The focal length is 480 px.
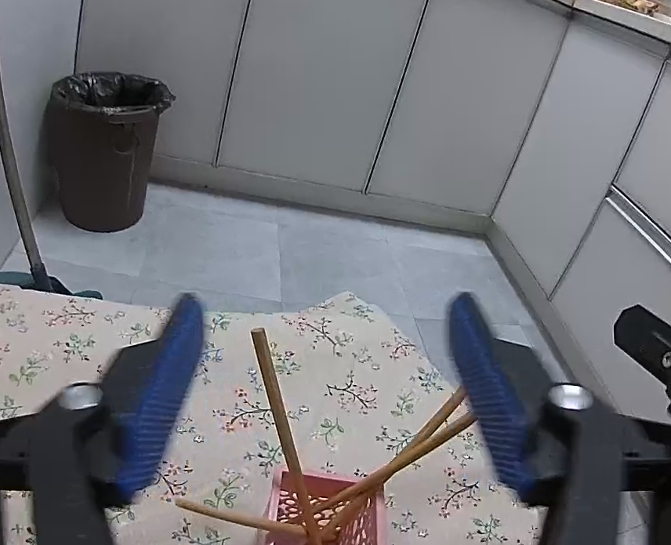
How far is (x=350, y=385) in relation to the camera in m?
0.509

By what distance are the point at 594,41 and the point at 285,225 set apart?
3.013 feet

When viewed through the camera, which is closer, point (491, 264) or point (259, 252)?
point (259, 252)

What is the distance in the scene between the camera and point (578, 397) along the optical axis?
8.6cm

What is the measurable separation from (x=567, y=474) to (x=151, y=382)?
0.256 ft

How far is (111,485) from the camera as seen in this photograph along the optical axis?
0.228ft

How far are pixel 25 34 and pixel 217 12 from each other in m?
0.447

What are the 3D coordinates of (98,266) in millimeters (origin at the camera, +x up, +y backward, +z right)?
(-3, -915, -487)

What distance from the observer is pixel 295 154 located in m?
1.204

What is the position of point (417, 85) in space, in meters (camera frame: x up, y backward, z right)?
(0.457, -1.122, 0.206)

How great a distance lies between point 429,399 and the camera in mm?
528

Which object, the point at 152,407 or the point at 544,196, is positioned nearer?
the point at 152,407

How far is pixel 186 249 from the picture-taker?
3.433ft

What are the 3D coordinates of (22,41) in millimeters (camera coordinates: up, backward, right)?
(387, -662, -571)

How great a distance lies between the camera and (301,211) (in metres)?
1.315

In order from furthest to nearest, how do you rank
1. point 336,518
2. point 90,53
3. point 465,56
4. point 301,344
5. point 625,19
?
point 465,56 > point 90,53 > point 625,19 > point 301,344 > point 336,518

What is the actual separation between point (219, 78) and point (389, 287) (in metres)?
0.641

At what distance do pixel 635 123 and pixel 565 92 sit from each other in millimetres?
281

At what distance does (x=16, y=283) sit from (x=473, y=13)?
45.00 inches

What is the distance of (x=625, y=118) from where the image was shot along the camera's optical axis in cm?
87.5

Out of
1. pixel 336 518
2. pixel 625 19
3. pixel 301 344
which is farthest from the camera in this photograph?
pixel 625 19

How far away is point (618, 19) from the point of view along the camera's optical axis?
0.844 metres

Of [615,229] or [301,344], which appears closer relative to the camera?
[301,344]
